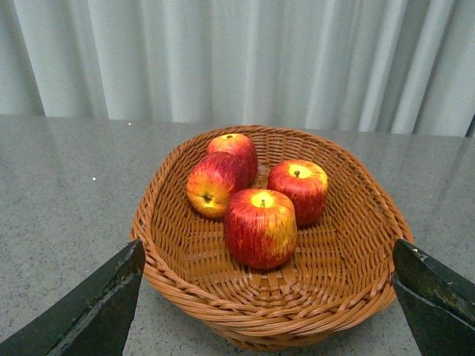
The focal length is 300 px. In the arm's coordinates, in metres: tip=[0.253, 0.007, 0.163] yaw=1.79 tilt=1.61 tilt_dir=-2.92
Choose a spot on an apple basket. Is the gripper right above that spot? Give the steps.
Apple basket: at (334, 283)
Spot straight below the gripper: below the picture
Gap right in the picture ≈ 0.082 m
Gap up in the picture ≈ 0.110 m
Picture right, in the arm's axes = (cos(yaw), sin(yaw)) = (cos(1.79), sin(1.79)) = (-0.217, 0.976)
Picture up, in the arm's axes = (-sin(yaw), cos(yaw)) = (-0.976, -0.217)
Move = gap right · picture right + gap up · picture up = 0.082 · (-0.217, 0.976) + 0.110 · (-0.976, -0.217) = (-0.125, 0.056) m
New position = tip + move = (0.253, 0.007) + (-0.125, 0.056) = (0.128, 0.063) m
Length of the move = √((-0.125)² + 0.056²) = 0.137 m
Lined up (within 0.02 m)? 0.137 ≥ 0.02, so no
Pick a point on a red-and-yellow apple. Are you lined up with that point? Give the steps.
Red-and-yellow apple: at (220, 174)
Spot straight below the gripper: below the picture
Gap right in the picture ≈ -0.025 m
Gap up in the picture ≈ 0.197 m
Picture right, in the arm's axes = (cos(yaw), sin(yaw)) = (cos(1.79), sin(1.79)) = (-0.217, 0.976)
Picture up, in the arm's axes = (-sin(yaw), cos(yaw)) = (-0.976, -0.217)
Move = gap right · picture right + gap up · picture up = -0.025 · (-0.217, 0.976) + 0.197 · (-0.976, -0.217) = (-0.187, -0.067) m
New position = tip + move = (0.253, 0.007) + (-0.187, -0.067) = (0.066, -0.060) m
Length of the move = √((-0.187)² + (-0.067)²) = 0.199 m
Lined up (within 0.02 m)? 0.199 ≥ 0.02, so no
